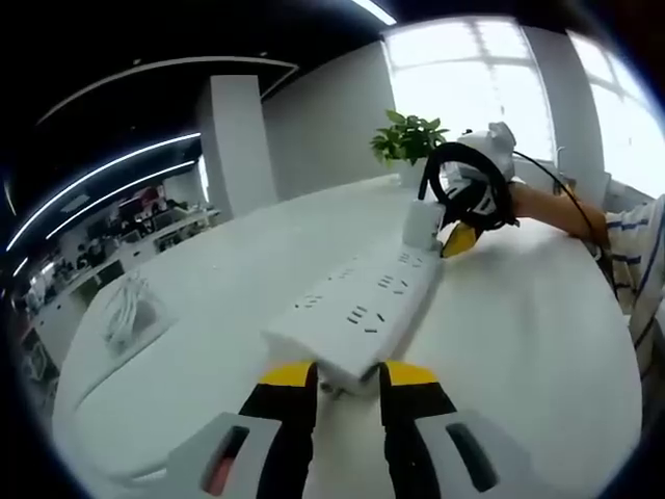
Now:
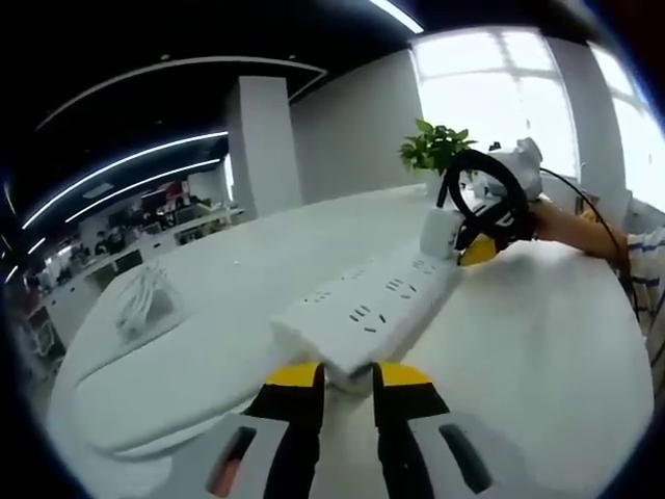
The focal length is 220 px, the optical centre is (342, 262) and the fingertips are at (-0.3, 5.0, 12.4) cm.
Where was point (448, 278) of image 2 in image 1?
[435, 269]
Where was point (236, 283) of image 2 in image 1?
[215, 285]
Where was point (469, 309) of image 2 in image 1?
[457, 300]
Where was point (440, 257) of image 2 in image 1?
[423, 248]
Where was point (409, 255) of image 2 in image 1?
[393, 249]
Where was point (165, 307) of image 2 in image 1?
[148, 316]
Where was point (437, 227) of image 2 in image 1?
[420, 219]
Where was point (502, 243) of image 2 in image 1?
[480, 230]
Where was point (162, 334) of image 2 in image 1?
[148, 344]
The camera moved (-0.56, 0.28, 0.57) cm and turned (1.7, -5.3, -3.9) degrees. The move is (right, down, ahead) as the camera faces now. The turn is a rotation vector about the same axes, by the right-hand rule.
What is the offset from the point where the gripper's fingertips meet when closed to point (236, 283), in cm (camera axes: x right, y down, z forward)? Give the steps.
In image 1: (215, 285)
Lens distortion: too large to triangulate
Estimated depth ≈ 29.9 cm
Right of the camera ≈ -15.8 cm
Down from the camera ≈ 3.1 cm
Offset = (right, down, depth) - fingertips = (-15.8, 3.1, 29.9) - (-0.3, 5.0, 12.4) = (-15.5, -1.9, 17.5) cm
Would the fingertips close on that exact spot? no
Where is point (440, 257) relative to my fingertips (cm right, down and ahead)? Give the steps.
In image 1: (423, 248)
Lens distortion: small
Without the rotation = (423, 248) rotated by (-1.7, 5.3, 3.9) degrees = (447, 261)
Shift in x = 447 - 440 = 7 px, too small to triangulate
Estimated depth ≈ 22.9 cm
Right of the camera ≈ 10.8 cm
Down from the camera ≈ -0.5 cm
Offset = (right, down, depth) - fingertips = (10.8, -0.5, 22.9) - (-0.3, 5.0, 12.4) = (11.1, -5.5, 10.5) cm
Would the fingertips close on that exact spot? no
